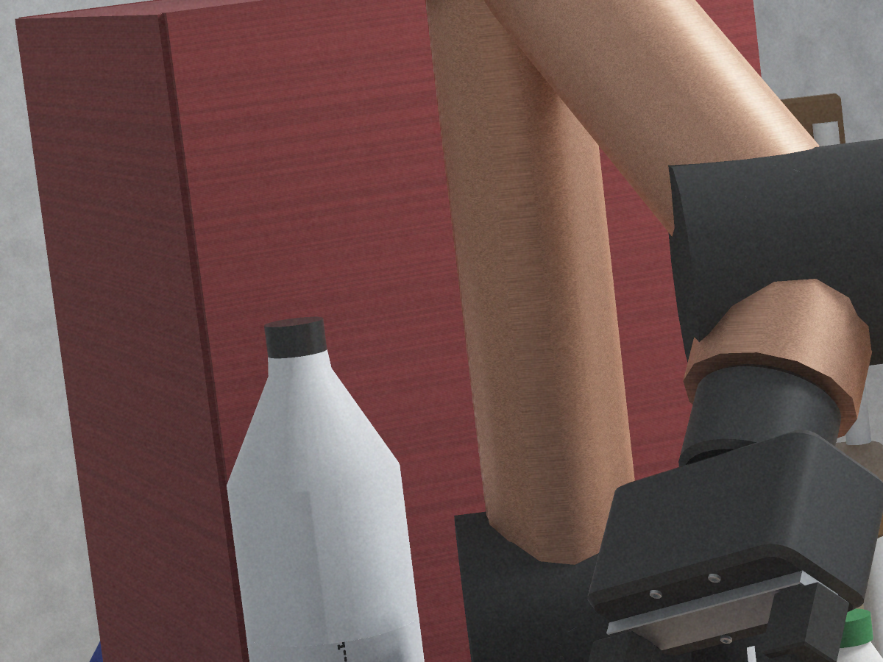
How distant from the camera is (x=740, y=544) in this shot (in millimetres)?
1280

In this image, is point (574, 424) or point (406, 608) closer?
point (574, 424)

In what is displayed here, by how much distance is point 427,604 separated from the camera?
5.726ft

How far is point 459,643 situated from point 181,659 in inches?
7.21

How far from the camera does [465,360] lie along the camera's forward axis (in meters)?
1.741

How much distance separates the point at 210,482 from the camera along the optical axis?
5.651 feet

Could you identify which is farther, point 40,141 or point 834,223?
point 40,141

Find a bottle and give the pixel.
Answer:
(319,518)

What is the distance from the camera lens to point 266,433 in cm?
163.4

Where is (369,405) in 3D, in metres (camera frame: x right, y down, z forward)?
(-0.038, 0.039, 1.725)

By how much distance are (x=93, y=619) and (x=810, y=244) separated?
3109mm

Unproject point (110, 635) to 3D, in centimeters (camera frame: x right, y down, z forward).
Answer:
(-20.3, 18.7, 201.7)

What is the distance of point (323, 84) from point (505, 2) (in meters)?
0.251

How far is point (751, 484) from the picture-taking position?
4.248ft

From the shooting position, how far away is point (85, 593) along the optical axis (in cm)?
436.2

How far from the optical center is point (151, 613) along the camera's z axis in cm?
189.9

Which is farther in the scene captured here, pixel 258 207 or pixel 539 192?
pixel 258 207

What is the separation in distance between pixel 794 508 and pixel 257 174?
0.503 metres
